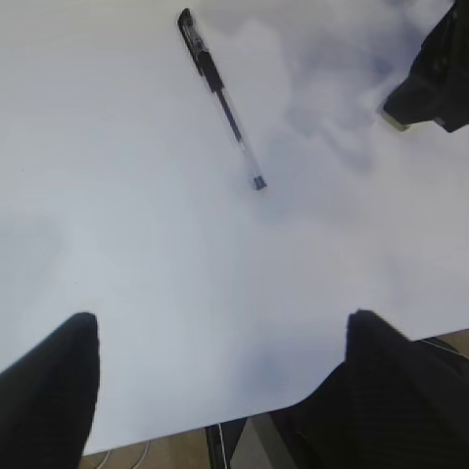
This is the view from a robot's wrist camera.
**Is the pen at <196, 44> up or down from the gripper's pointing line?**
Up.

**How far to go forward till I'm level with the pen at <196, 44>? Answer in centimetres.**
29.2 cm.

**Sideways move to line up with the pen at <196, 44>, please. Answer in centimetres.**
1.9 cm left.

